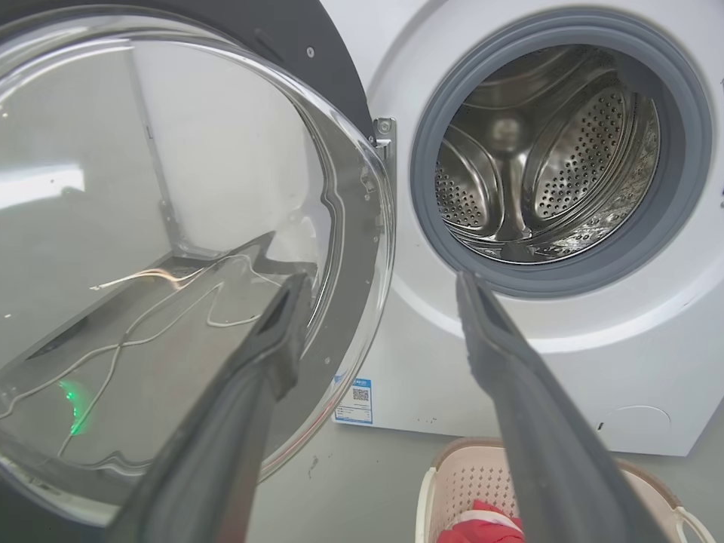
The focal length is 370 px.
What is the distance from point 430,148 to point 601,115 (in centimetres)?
51.6

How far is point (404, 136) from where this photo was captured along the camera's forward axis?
44.1cm

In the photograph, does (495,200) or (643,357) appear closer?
(643,357)

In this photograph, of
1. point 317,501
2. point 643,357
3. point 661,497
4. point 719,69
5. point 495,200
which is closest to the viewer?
point 719,69

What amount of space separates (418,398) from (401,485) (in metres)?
0.14

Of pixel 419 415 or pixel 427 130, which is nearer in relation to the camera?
pixel 427 130

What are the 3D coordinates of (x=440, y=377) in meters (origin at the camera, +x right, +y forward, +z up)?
(0.124, 0.583, -0.168)

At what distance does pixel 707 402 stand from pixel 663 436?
92 mm

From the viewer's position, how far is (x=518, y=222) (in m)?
0.84

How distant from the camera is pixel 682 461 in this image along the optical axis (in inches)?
23.28

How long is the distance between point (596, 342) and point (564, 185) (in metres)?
0.43

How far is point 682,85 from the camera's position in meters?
0.35

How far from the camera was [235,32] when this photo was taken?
9.71 inches

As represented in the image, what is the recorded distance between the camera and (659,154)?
0.41 m

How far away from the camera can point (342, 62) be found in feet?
1.07

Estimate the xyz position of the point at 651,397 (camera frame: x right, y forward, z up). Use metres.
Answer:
(0.436, 0.519, -0.191)

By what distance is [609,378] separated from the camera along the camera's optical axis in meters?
0.52

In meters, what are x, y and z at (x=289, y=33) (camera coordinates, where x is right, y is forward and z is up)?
(-0.055, 0.277, 0.181)

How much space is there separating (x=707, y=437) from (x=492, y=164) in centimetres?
67.4

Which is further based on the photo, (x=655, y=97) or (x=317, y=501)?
(x=317, y=501)

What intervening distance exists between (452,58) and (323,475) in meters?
0.65

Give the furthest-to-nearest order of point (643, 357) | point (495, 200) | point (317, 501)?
point (495, 200)
point (317, 501)
point (643, 357)

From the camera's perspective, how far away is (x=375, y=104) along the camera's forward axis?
0.43m
